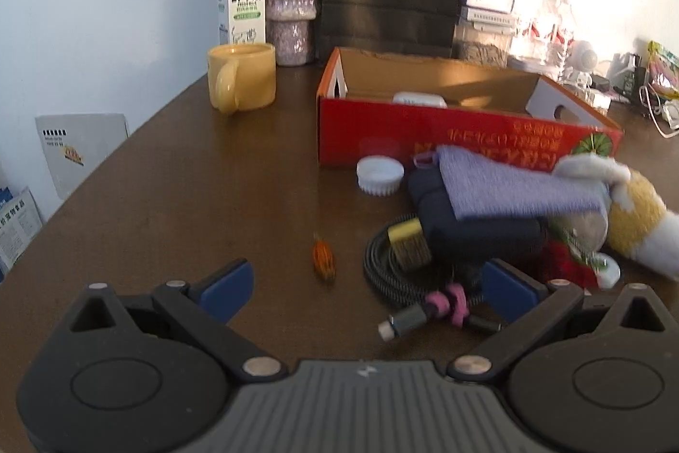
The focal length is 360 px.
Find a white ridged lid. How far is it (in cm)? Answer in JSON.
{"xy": [379, 174], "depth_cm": 30.8}
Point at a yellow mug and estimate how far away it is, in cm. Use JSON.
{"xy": [240, 70], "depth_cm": 42.0}
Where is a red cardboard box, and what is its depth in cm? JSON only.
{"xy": [515, 118], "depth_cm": 31.3}
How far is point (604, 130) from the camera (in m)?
0.319
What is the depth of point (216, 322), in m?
0.072
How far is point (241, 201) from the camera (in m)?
0.286
